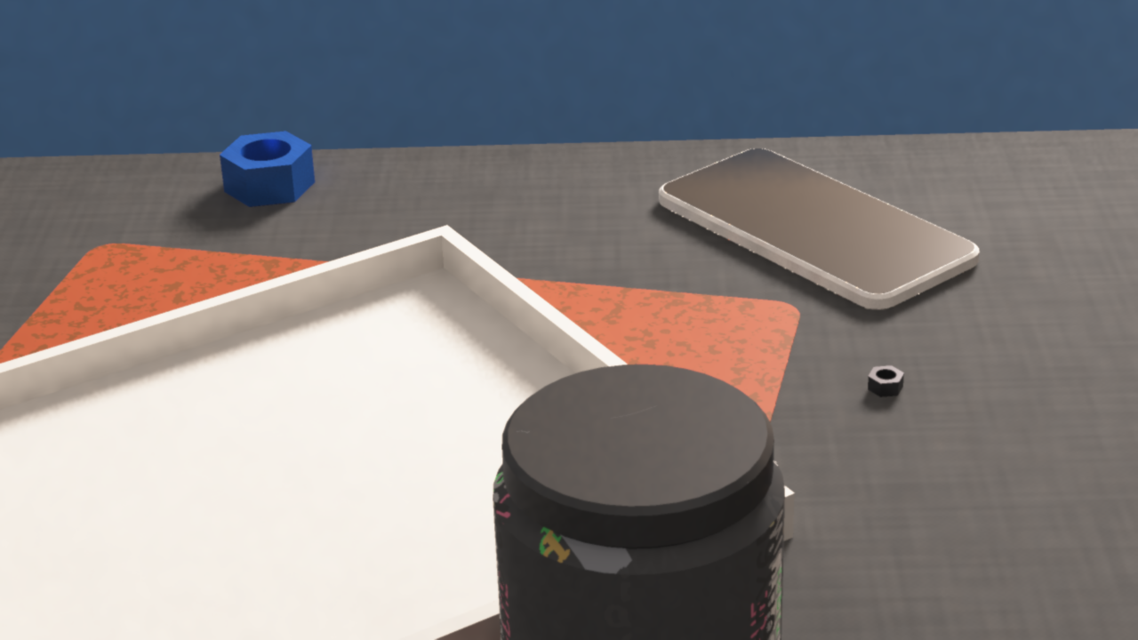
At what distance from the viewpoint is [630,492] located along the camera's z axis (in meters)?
0.620

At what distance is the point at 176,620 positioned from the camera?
2.493 ft

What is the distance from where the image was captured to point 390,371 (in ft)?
2.955

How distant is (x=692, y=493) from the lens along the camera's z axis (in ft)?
2.030

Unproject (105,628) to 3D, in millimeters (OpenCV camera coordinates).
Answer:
(-162, 108, 757)

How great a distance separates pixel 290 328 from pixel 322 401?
6.3cm

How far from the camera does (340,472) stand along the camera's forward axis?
83.7cm

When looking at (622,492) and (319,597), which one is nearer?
(622,492)

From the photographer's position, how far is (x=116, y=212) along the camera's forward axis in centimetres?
104.1

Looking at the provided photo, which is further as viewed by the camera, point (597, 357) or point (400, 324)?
point (400, 324)

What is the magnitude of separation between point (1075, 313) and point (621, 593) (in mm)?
377

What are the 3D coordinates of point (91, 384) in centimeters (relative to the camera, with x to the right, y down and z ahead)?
(-19.8, 2.7, 89.9)

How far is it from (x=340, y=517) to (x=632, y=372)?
7.07 inches

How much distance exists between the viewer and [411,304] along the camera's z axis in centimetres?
94.9

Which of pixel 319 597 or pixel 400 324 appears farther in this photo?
pixel 400 324

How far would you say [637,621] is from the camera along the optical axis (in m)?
0.628

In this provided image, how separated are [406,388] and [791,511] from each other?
0.600 ft
